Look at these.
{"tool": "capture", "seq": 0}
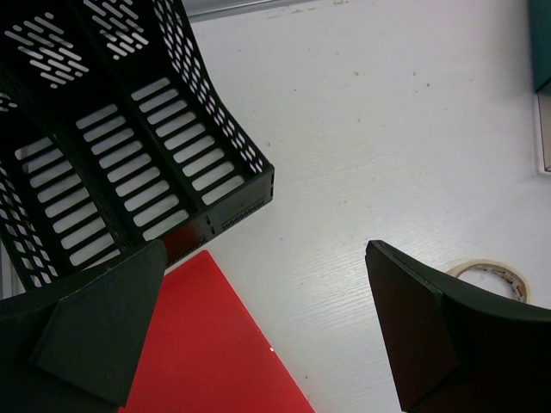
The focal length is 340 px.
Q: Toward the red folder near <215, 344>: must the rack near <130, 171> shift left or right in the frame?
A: right
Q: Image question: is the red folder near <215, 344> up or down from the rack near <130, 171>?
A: down
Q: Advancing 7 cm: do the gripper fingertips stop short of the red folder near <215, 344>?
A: no
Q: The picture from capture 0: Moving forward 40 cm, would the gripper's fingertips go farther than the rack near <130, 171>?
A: yes
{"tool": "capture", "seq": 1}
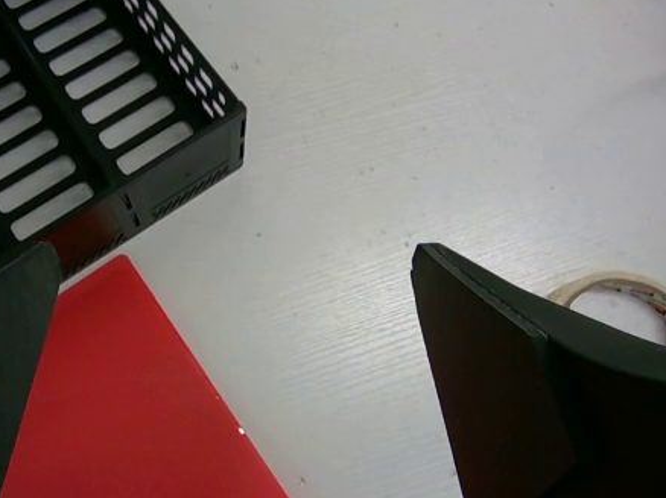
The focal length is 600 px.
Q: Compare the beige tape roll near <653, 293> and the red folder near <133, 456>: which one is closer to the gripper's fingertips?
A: red folder
